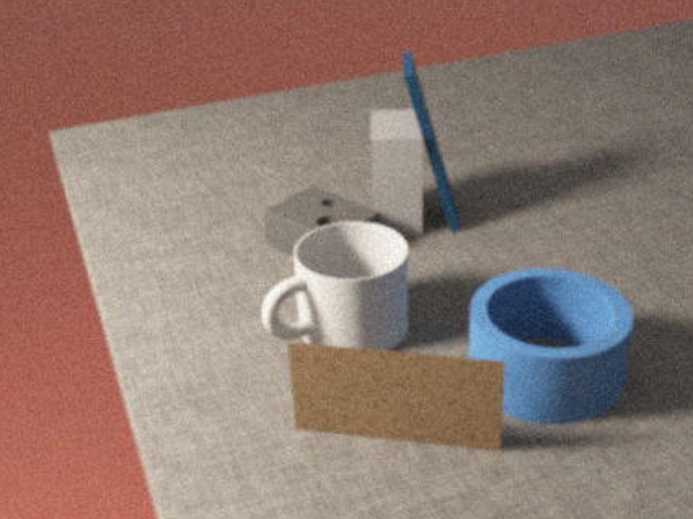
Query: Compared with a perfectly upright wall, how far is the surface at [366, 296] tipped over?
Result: 0 degrees
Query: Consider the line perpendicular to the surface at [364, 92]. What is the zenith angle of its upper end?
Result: 0 degrees
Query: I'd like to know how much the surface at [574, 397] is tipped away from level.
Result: 90 degrees
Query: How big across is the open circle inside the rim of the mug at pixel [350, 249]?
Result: 7.1 cm
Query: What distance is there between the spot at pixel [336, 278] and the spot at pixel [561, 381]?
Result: 19.1 cm
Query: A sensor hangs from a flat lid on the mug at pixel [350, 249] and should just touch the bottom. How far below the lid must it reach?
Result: 5.1 cm
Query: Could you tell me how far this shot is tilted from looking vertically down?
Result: 59 degrees
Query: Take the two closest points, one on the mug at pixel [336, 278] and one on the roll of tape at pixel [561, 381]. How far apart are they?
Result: 4.9 cm
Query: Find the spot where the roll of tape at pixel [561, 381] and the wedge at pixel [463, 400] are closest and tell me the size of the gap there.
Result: 2.0 cm
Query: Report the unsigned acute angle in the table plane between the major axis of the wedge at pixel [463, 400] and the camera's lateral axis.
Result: 12 degrees
